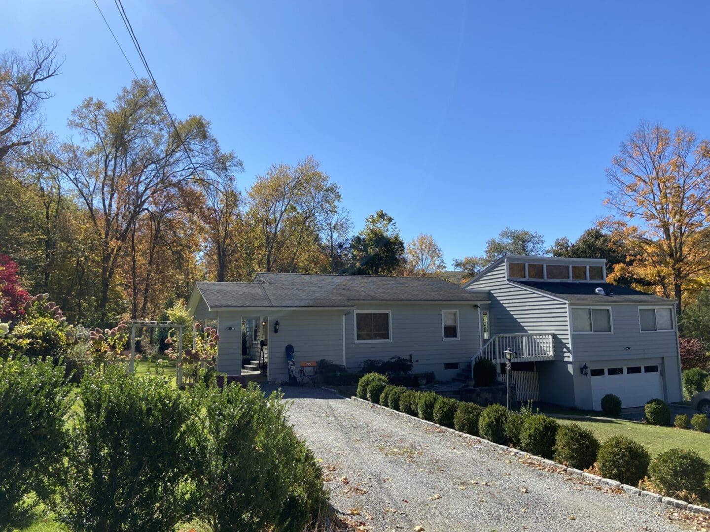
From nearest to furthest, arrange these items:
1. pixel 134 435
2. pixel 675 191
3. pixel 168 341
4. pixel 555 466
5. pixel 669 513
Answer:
pixel 134 435 < pixel 669 513 < pixel 555 466 < pixel 168 341 < pixel 675 191

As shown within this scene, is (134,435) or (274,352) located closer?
(134,435)

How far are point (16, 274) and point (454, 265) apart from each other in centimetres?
4421

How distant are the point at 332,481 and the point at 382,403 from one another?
5.55m

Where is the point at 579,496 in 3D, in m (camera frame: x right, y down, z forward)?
(2.61, 2.69, 5.12)

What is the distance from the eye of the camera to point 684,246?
81.7ft

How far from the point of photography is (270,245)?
3506 cm

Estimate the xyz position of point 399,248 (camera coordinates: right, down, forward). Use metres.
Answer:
(3.50, -1.43, 34.88)

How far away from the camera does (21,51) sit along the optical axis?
785 inches

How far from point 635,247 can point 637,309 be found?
9.34 meters

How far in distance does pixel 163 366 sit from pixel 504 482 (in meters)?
17.1

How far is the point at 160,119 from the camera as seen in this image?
90.2 ft

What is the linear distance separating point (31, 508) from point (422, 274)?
44187mm

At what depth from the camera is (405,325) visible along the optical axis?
675 inches

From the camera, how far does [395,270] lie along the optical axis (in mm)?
35531

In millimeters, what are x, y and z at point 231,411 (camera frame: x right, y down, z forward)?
(-895, 1057, 3197)

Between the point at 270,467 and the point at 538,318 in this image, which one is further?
the point at 538,318

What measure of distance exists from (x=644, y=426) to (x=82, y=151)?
30438mm

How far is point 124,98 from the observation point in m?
26.8

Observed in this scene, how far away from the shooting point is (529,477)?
5.79m

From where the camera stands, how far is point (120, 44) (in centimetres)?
705

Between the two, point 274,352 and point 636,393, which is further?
point 636,393

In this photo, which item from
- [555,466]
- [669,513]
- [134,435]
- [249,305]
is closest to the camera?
[134,435]
